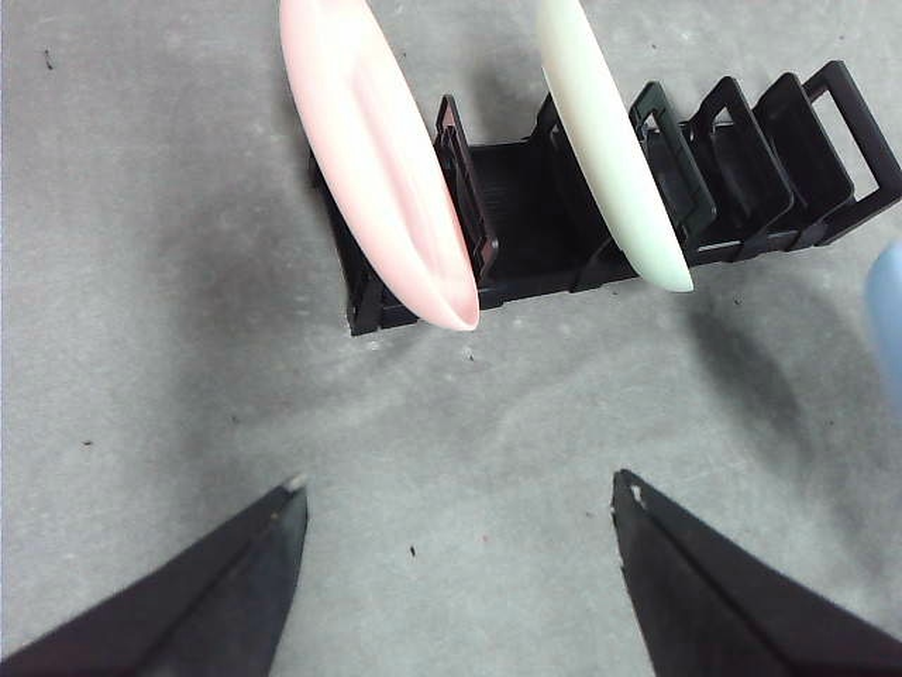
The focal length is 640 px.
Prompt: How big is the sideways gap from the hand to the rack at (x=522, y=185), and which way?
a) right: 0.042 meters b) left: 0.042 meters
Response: a

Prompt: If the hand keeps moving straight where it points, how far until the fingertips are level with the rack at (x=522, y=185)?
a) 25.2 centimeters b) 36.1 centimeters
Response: b

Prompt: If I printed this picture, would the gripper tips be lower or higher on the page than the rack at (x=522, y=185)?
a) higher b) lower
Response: b

